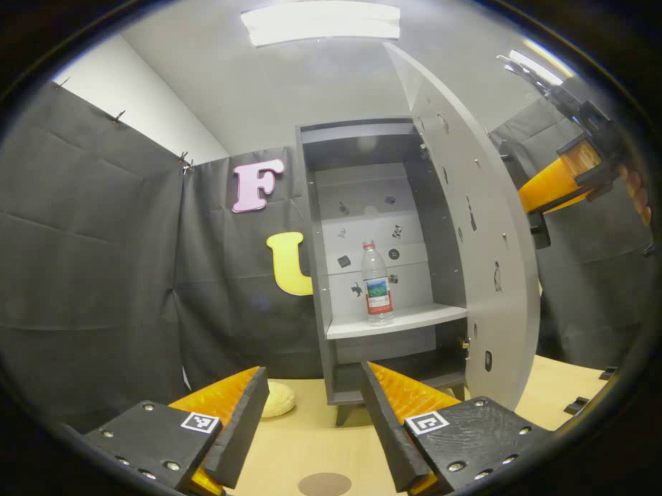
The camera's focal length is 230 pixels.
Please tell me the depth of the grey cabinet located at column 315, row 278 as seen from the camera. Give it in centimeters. about 55.2 centimetres
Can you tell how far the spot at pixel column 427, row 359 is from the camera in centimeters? about 66.8 centimetres
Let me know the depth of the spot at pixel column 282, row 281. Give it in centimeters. about 100.5 centimetres
